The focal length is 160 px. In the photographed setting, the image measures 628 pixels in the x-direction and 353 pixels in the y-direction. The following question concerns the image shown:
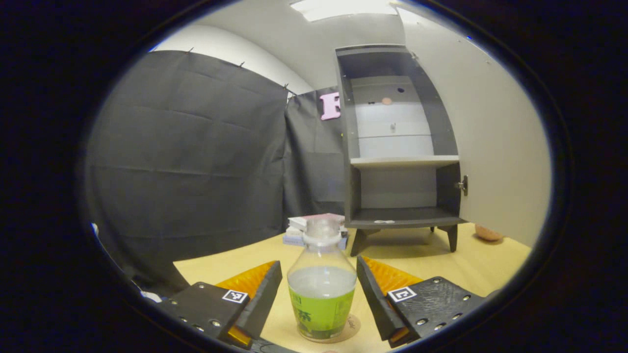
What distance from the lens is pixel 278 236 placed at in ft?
2.305

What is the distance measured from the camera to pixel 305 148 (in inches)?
46.92

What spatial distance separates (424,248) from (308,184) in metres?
0.873

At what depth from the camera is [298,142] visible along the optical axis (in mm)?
1219

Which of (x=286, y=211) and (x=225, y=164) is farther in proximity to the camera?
(x=286, y=211)

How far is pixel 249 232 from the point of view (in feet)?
3.098

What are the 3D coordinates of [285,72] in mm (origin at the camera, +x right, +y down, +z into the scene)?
(-447, -1892, 1882)

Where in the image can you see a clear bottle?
(321, 289)

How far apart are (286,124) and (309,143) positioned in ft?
1.080

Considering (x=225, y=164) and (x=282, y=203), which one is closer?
(x=225, y=164)

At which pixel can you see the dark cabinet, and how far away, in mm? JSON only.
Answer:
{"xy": [399, 147], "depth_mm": 640}

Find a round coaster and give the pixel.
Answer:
[352,326]

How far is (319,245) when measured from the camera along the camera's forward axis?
0.374ft

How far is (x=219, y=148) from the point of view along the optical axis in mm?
837

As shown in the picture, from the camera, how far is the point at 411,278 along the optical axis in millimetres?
74

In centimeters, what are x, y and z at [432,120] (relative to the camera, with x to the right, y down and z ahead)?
(53.1, -29.8, 50.6)

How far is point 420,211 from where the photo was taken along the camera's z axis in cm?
49.4

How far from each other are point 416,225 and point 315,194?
0.789 meters

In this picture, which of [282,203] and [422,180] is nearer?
[422,180]

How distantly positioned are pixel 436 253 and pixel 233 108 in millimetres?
1440
